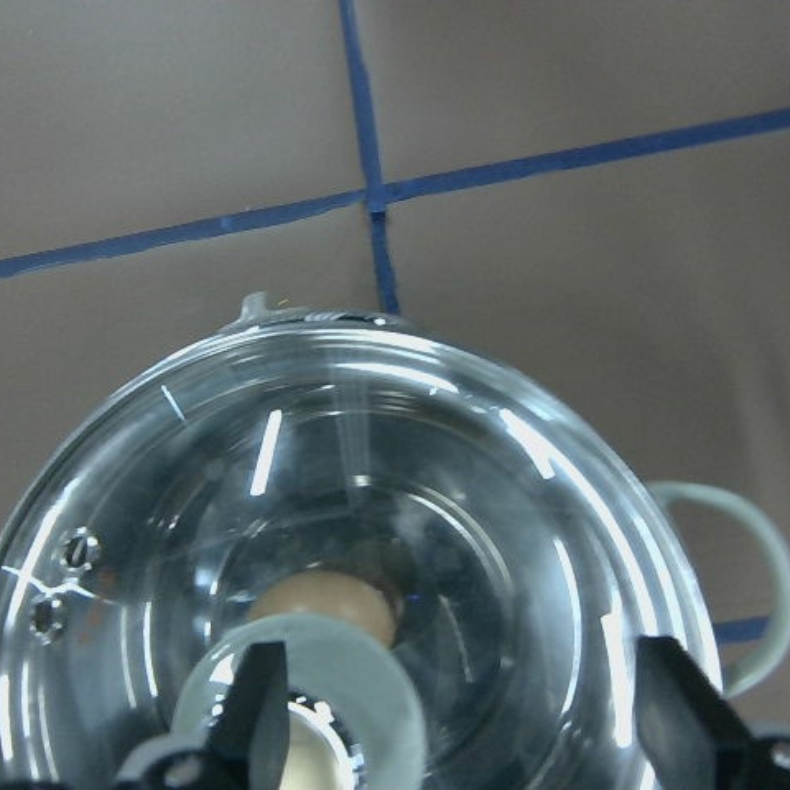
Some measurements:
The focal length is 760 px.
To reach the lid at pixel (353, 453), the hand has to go left.
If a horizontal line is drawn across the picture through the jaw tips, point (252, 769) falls below it.
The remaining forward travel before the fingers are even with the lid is 0.150 metres.
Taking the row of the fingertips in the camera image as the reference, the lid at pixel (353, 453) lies above it.
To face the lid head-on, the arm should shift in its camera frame up.
